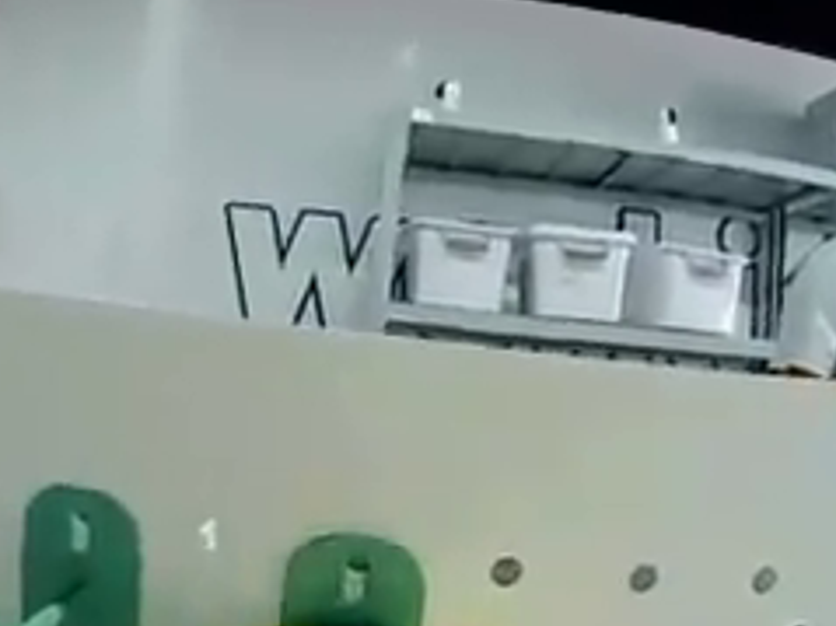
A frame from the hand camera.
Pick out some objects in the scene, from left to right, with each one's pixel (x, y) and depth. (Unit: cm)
white storage bin: [452, 264], 200.9 cm
white storage bin: [568, 271], 195.3 cm
white storage bin: [673, 285], 191.8 cm

